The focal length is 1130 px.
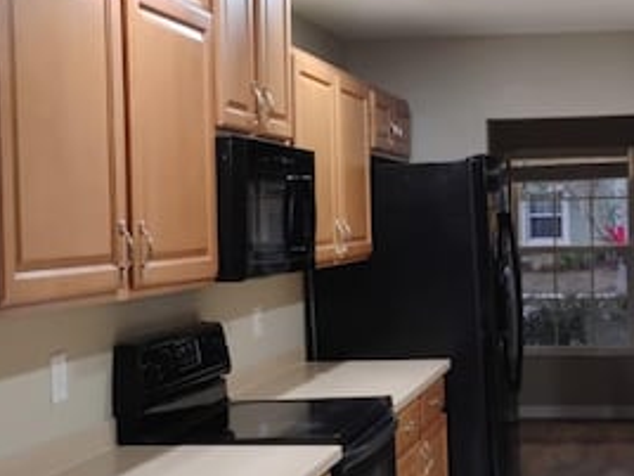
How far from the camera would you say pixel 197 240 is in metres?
2.87

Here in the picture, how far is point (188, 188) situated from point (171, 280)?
237 mm

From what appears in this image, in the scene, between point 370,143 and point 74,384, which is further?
point 370,143

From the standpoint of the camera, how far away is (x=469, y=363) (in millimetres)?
4624

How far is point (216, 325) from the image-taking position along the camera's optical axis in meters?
3.67

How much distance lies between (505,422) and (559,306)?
3.37m

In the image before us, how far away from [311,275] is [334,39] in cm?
128

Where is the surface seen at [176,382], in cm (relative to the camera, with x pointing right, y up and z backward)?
(-39, -41, -330)

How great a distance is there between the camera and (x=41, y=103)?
2180 millimetres

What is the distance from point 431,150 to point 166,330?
2452 mm

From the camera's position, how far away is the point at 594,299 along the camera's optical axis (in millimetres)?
7999

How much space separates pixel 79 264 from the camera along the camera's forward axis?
90.2 inches

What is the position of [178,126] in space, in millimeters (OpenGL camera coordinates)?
(-323, 264, -2753)

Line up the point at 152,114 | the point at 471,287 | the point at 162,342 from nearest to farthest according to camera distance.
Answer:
the point at 152,114 < the point at 162,342 < the point at 471,287

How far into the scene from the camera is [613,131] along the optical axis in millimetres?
7705

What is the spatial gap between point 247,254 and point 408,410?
1.15 metres

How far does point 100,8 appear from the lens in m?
2.40

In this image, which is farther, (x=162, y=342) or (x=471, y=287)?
(x=471, y=287)

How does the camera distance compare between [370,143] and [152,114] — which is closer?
[152,114]

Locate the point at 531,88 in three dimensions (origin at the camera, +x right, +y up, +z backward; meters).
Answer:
(1.04, 0.73, -5.41)

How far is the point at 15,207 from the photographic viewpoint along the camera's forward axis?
207 centimetres

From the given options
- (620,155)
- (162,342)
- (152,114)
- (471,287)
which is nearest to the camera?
(152,114)

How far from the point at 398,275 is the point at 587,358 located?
12.1ft
